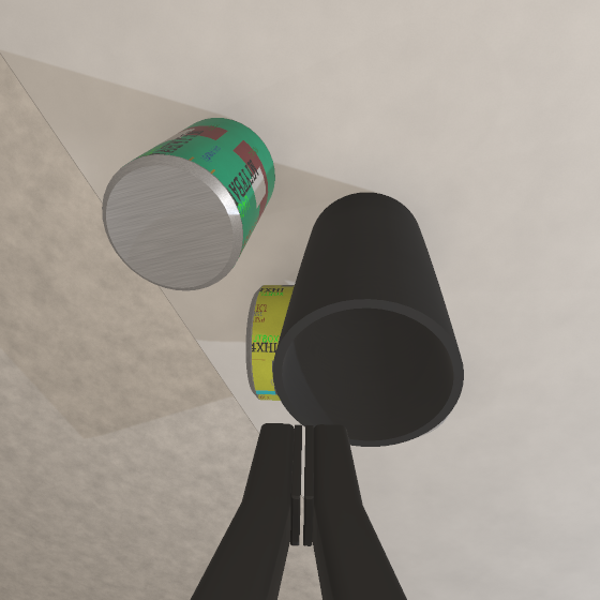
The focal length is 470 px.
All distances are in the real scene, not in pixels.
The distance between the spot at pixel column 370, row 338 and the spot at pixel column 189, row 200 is 0.150 m.
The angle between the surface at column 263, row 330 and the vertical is 44°.
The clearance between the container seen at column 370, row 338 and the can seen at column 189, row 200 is 0.034 m.
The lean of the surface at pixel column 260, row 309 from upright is 23°.
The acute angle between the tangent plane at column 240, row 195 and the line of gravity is 0°.
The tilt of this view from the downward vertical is 31°.
